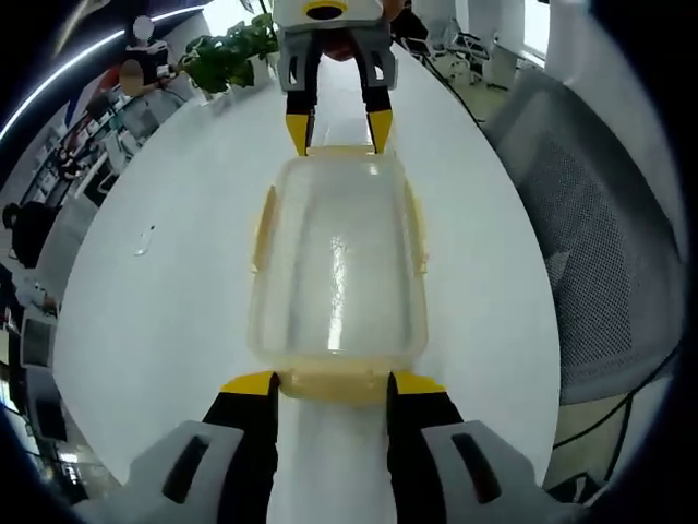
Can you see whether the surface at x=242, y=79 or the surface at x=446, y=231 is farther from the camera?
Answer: The surface at x=242, y=79
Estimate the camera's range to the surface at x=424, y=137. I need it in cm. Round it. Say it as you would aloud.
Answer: Thirty-one centimetres
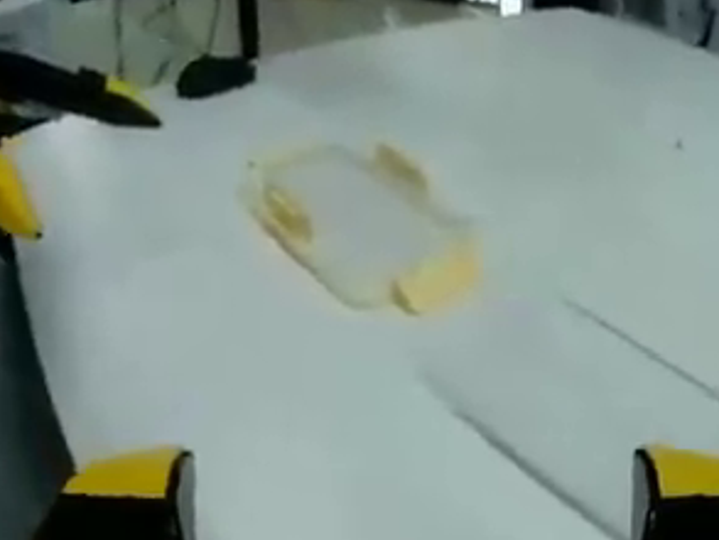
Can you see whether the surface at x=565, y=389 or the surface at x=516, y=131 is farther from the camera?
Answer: The surface at x=516, y=131
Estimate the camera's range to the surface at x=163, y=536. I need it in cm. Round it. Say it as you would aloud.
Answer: Eight centimetres
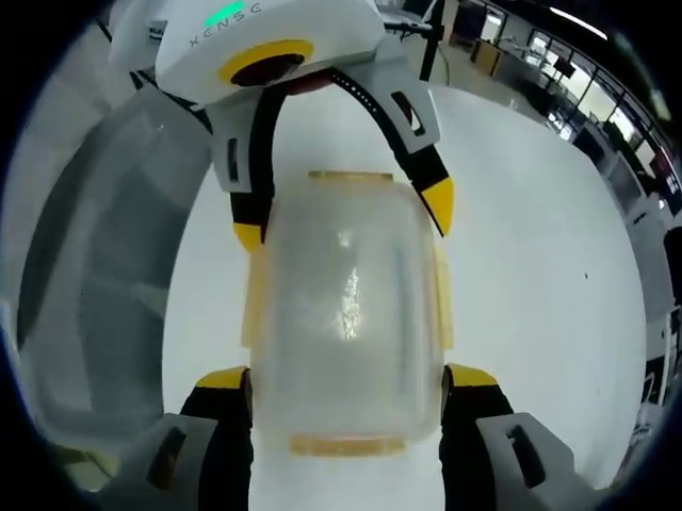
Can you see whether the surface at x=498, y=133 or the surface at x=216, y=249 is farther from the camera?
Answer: The surface at x=498, y=133
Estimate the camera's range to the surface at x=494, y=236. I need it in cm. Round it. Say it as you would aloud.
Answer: Twenty-three centimetres
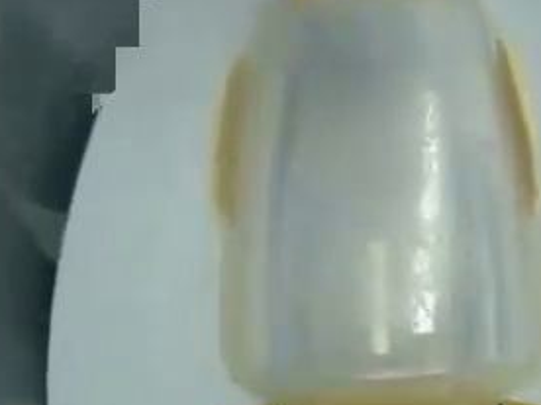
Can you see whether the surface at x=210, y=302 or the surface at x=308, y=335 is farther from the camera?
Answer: The surface at x=210, y=302
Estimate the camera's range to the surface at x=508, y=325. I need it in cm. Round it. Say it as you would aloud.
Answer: Eighteen centimetres
